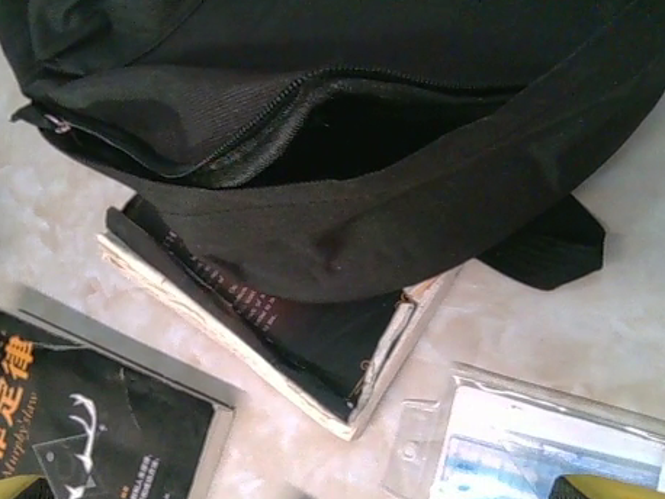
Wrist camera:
What's the distance to point 559,350 from the camera position? It's roughly 0.257 metres from the lens.
Please tell me whether the thick black book at 285,319 or point 632,19 is farther from the camera. The thick black book at 285,319 is further.
Depth check: which is nearer the camera, point 174,330 or point 420,372? Point 420,372 sits closer.
Please determine how far apart point 474,237 and the thick black book at 285,319 are. roughly 0.107 metres
Quick one: point 469,264 or point 198,135, which is farther out from the camera? Point 469,264 is the more distant one.
Estimate how far point 559,350 lies from point 198,135 in the physical scene. Looks like 0.180 metres.
Tell me how far into the scene point 474,237 sits, measured from the camera. Point 474,237 sits about 0.247 metres away.
Roughly how far is point 174,330 from point 420,372 in the actual scene? Around 0.156 metres, point to point.
